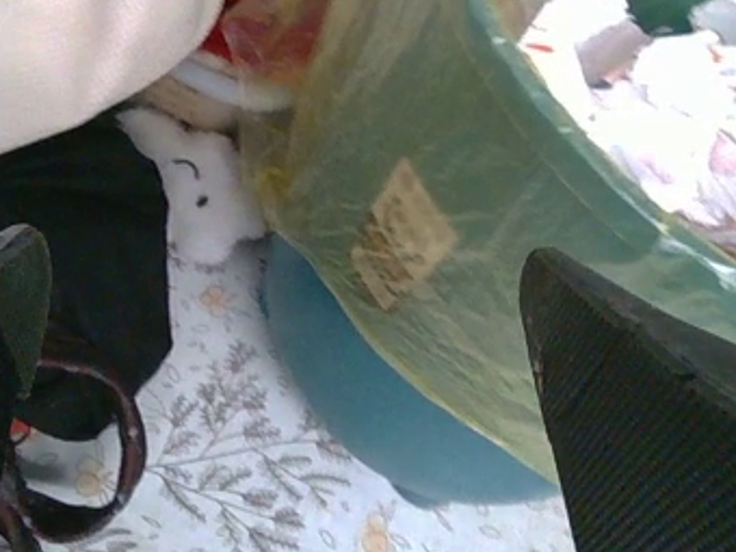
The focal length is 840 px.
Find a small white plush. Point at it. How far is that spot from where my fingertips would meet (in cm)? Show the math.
Where the fingertips would meet: at (280, 255), depth: about 15.0 cm
Small white plush: at (213, 213), depth: about 43.8 cm
Forward = object depth - fingertip depth = 43.8 - 15.0 = 28.8 cm
Right of the fingertips: about -3.8 cm
Down from the fingertips: about 0.8 cm
Total distance = sqrt(forward^2 + right^2 + down^2) = sqrt(28.8^2 + (-3.8)^2 + 0.8^2) = 29.1 cm
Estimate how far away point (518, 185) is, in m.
0.206
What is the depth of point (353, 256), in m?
0.293
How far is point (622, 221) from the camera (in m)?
0.186
